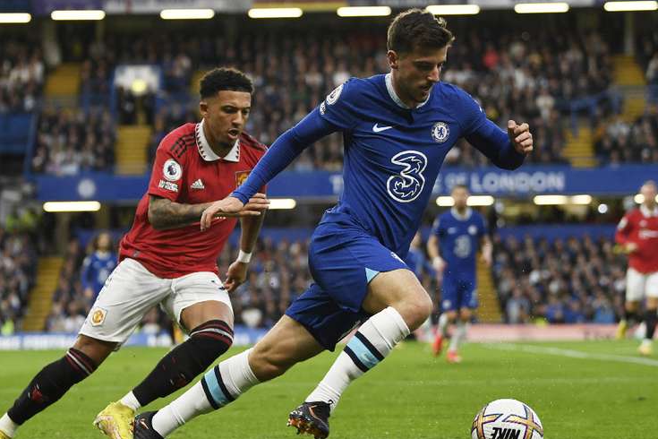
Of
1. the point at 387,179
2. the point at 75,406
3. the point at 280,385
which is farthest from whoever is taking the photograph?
the point at 280,385

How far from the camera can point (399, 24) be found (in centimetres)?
563

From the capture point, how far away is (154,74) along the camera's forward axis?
3684 centimetres

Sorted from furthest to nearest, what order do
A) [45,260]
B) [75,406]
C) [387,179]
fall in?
[45,260], [75,406], [387,179]

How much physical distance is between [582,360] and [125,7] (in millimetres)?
25065

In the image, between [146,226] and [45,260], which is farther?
[45,260]

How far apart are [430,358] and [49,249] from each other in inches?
808

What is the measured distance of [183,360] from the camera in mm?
6248

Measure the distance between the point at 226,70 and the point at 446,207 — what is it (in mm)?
29061

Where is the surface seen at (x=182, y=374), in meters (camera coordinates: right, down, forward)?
(-0.82, 0.87, 6.24)

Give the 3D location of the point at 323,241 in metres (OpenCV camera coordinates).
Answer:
(-0.03, 0.11, 5.66)

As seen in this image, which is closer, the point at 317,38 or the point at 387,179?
the point at 387,179

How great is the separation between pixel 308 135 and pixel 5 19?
33.8 metres

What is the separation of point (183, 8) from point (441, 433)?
30.9 meters

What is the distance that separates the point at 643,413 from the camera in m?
8.67

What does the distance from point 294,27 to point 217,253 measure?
33304 mm

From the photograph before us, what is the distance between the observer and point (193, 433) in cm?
790

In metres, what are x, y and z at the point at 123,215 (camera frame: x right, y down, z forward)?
(-6.31, -0.12, 34.44)

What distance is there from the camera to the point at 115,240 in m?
31.7

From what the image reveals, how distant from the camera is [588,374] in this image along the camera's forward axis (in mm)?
12787

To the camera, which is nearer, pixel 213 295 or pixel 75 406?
pixel 213 295

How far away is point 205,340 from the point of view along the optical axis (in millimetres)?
6286

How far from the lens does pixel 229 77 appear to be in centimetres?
662
